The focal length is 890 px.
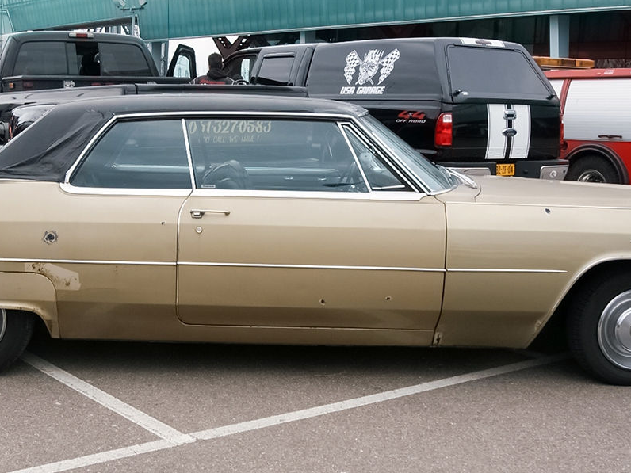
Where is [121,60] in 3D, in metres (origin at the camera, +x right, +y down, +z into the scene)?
(-2.24, -2.03, 10.01)

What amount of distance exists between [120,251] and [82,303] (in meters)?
0.33

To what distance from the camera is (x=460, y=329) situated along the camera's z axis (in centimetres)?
458

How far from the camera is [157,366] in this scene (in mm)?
4840

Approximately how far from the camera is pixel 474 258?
4.45m

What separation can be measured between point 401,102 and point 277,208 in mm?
4645

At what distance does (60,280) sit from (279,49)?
641 cm

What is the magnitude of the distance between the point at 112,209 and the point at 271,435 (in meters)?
1.35

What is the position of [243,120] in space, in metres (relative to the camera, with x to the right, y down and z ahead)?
(-0.38, -0.61, 4.63)

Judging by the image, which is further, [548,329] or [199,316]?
[548,329]

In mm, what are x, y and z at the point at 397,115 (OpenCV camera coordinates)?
(798, -1192, 8745)

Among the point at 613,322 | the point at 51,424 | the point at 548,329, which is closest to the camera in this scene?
the point at 51,424

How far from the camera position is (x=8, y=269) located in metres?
4.26

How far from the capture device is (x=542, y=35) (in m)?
29.7

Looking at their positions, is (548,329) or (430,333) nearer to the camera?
(430,333)

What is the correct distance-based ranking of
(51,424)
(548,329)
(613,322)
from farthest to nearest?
(548,329), (613,322), (51,424)

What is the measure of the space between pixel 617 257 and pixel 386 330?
1.18 m

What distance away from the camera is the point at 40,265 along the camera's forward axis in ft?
14.0

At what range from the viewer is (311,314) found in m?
4.45

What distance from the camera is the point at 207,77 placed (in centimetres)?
1203

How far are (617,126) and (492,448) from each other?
8.06 m

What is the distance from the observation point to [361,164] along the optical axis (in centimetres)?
461

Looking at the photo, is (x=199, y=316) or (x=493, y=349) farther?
(x=493, y=349)
